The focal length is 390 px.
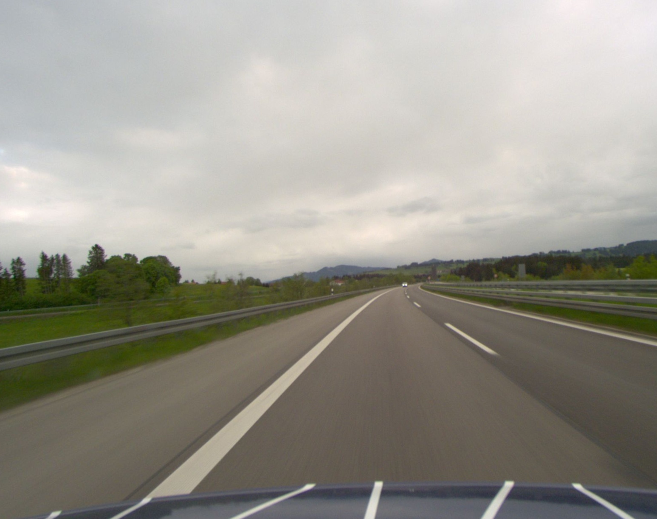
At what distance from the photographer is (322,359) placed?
8670 mm

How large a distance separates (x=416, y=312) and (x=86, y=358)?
14800mm

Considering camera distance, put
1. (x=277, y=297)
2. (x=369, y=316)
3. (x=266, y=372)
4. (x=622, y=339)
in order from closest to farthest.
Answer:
(x=266, y=372) → (x=622, y=339) → (x=369, y=316) → (x=277, y=297)

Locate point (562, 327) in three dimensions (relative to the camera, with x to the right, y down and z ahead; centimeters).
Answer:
(752, 217, 1139)

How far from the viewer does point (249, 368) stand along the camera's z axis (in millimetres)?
8215

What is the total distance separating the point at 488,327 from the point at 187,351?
30.1ft

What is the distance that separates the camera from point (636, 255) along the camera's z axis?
44.4m

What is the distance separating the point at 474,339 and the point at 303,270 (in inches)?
1798

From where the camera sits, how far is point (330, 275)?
75.2 m

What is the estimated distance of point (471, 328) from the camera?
12141 millimetres

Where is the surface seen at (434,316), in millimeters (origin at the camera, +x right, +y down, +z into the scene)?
(4858, 2595, 16990)

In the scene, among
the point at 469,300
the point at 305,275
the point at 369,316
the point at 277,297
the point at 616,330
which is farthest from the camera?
the point at 305,275

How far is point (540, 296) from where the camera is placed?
57.6 feet

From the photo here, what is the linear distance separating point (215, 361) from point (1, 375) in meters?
3.82

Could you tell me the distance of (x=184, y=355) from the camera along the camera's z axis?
1010 cm

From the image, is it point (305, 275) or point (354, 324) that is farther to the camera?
point (305, 275)

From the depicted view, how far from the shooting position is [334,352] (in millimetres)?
9504

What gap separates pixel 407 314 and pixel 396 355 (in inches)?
394

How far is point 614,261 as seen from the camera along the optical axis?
50.9 metres

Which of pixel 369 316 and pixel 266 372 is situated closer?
pixel 266 372

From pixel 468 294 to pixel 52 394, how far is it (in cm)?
2960

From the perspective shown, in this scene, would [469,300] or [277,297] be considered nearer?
[469,300]

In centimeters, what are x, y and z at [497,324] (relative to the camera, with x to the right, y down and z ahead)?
(604, 231, 1305)
